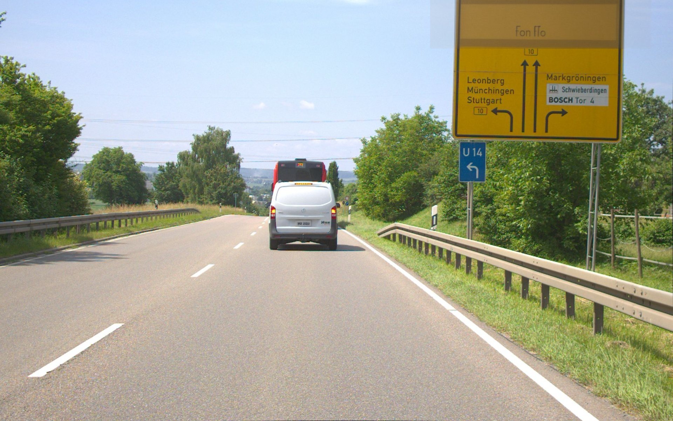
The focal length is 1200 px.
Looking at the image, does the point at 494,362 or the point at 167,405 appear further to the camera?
the point at 494,362

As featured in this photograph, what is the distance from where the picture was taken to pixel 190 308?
15.7 m

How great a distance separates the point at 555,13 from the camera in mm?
26634

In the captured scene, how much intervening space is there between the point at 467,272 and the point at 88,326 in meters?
9.03

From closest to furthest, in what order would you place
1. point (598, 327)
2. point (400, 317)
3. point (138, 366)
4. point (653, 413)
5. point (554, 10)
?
point (653, 413) → point (138, 366) → point (598, 327) → point (400, 317) → point (554, 10)

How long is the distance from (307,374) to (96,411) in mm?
2289

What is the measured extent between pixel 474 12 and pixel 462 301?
37.1 ft

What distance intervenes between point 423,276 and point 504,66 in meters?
7.09

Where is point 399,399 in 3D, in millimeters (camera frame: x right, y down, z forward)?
(484, 1437, 8980)

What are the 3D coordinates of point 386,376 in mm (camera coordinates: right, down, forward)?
(440, 1413, 10033)

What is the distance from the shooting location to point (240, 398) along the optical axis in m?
8.97

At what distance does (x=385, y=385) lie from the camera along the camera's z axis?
9722 millimetres

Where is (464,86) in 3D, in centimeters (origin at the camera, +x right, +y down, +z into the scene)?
(291, -265, 2683)

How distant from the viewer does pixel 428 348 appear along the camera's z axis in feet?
38.4

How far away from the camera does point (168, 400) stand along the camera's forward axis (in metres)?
8.86

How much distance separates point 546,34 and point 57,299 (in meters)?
13.8

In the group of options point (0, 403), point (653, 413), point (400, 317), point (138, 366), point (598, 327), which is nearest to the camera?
point (653, 413)

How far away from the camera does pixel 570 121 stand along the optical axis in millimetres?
26681

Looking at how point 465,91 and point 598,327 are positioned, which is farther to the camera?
point 465,91

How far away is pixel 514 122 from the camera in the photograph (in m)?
26.7

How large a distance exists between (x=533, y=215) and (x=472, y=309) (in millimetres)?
20022

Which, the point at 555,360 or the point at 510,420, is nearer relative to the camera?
the point at 510,420

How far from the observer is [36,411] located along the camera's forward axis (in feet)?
27.6
